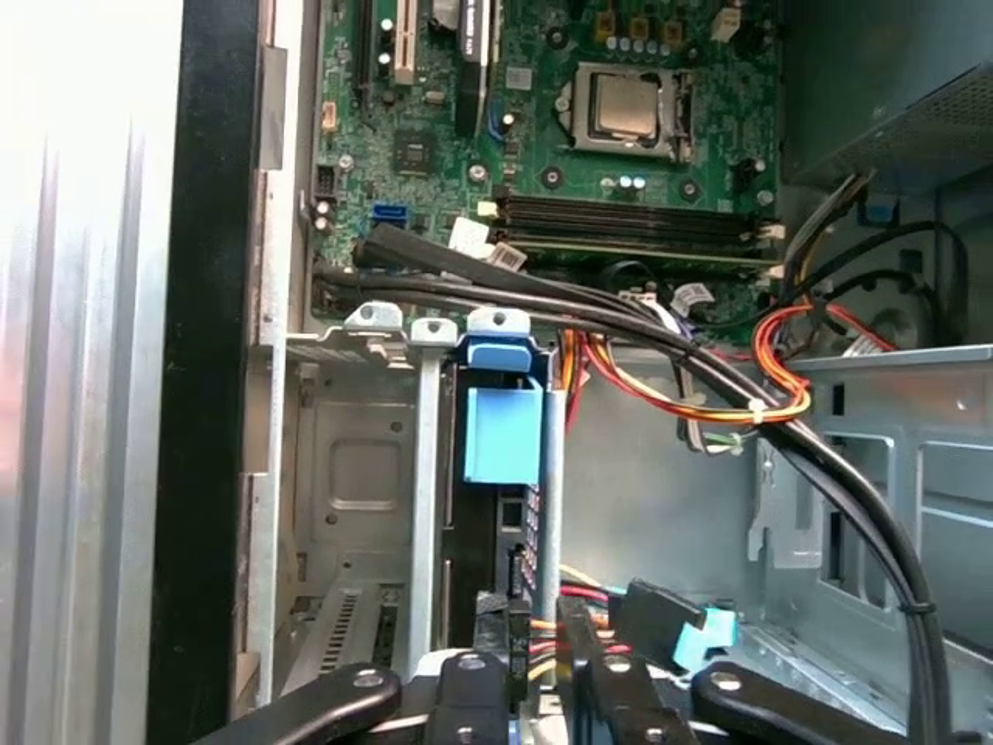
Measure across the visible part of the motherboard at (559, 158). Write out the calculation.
True size ≈ 24.6 cm
Endpoints: (317, 158), (776, 158)
Size in the image = 776 - 317 = 459 px
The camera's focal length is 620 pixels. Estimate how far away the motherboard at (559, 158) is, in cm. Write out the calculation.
Distance = focal length × true size / size in the image = 620 × 24.6 / 459 = 33.2 cm
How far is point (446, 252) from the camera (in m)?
0.241
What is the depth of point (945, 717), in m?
0.198
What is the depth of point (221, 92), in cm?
14.6
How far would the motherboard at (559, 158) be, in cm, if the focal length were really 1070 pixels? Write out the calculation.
Distance = focal length × true size / size in the image = 1070 × 24.6 / 459 = 57.3 cm
